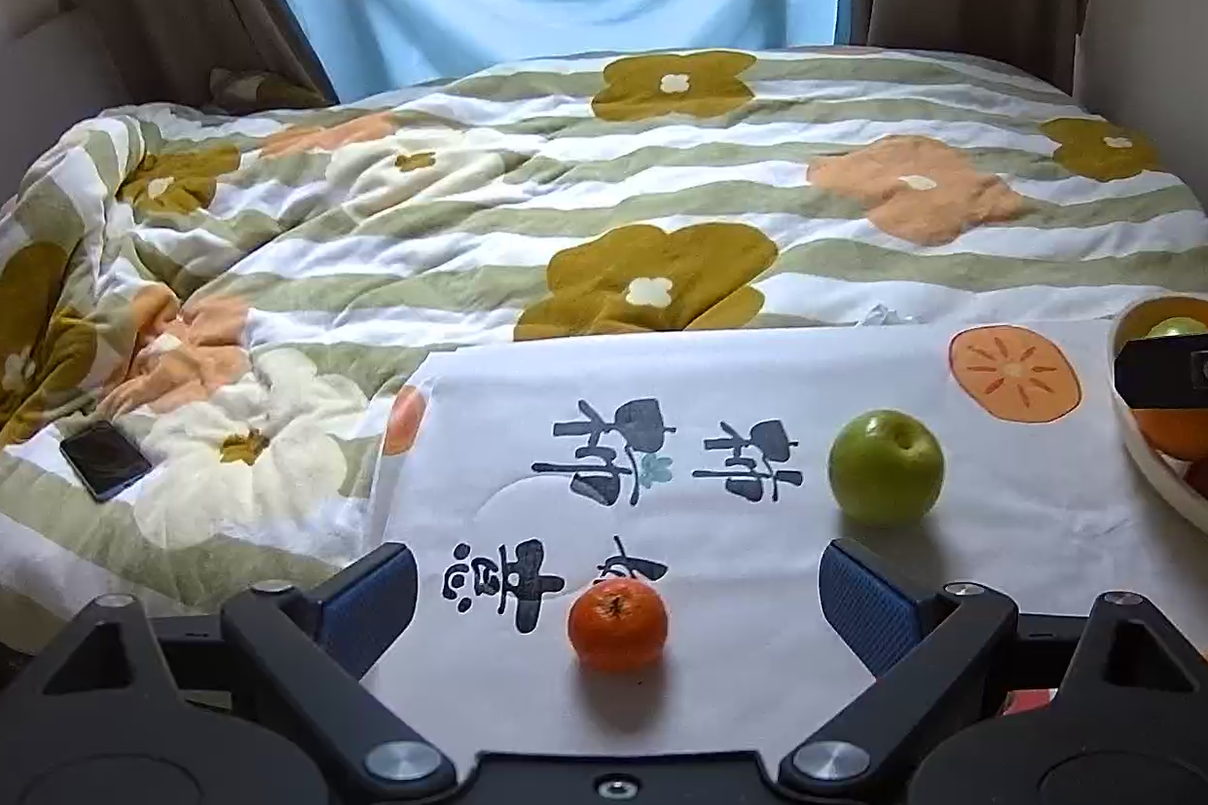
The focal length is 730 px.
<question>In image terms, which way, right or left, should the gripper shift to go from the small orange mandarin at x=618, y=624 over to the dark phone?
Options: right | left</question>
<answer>left</answer>
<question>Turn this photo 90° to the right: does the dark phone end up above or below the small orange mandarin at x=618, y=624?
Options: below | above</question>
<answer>above</answer>
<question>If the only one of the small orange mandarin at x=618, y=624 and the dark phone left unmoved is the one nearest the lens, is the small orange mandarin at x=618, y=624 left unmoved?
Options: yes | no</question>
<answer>yes</answer>
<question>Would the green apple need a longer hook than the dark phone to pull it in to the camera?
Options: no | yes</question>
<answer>no</answer>
